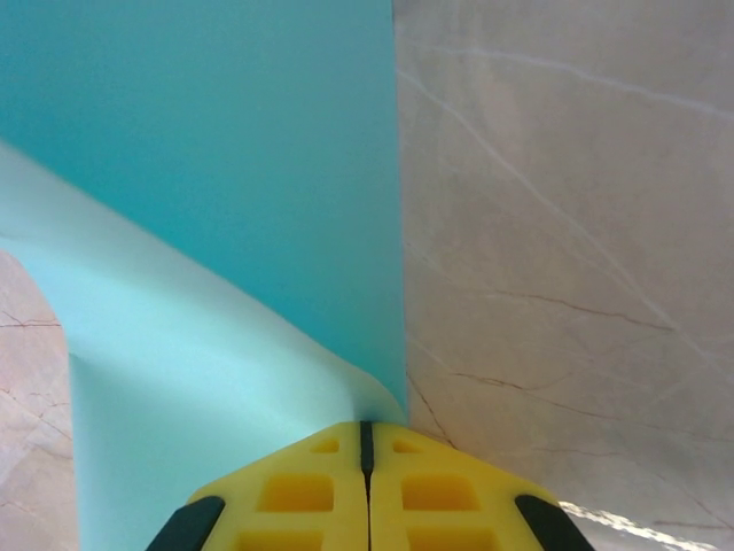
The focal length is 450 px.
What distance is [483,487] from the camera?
0.211ft

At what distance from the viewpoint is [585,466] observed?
0.248ft

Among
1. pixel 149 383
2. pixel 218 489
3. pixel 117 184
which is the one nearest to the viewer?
pixel 218 489

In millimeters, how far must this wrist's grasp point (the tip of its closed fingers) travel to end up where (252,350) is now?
31

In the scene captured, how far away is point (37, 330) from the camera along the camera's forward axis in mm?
128

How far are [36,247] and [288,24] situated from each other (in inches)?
3.45

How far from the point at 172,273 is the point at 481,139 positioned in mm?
67

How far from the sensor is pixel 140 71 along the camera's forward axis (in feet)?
0.252

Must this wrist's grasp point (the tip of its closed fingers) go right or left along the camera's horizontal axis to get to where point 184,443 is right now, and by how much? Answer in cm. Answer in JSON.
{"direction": "left", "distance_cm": 4.8}

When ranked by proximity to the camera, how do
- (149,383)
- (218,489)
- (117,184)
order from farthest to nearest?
(149,383)
(117,184)
(218,489)

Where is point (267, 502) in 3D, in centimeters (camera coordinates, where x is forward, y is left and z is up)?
(6.6, 1.4, -3.3)

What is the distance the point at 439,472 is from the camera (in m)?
0.069

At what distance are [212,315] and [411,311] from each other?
0.043 meters

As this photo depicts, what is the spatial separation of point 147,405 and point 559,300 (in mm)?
104

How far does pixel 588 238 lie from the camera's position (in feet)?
0.200

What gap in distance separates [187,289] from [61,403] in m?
0.083

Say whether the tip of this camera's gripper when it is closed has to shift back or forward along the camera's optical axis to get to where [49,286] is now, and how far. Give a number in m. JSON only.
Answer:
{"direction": "forward", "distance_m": 0.021}

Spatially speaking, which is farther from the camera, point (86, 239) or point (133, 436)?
point (133, 436)

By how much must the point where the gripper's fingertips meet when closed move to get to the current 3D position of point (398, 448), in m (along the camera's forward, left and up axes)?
(-0.014, -0.005, 0.005)

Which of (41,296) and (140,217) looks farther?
(41,296)

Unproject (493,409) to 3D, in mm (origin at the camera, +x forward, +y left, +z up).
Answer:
(78, -23, -23)

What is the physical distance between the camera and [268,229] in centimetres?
7.9

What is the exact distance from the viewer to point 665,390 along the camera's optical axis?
65mm

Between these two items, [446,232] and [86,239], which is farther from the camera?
[86,239]

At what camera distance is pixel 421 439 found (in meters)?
0.081

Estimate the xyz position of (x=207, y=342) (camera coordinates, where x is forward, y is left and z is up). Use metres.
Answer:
(0.098, 0.034, -0.014)
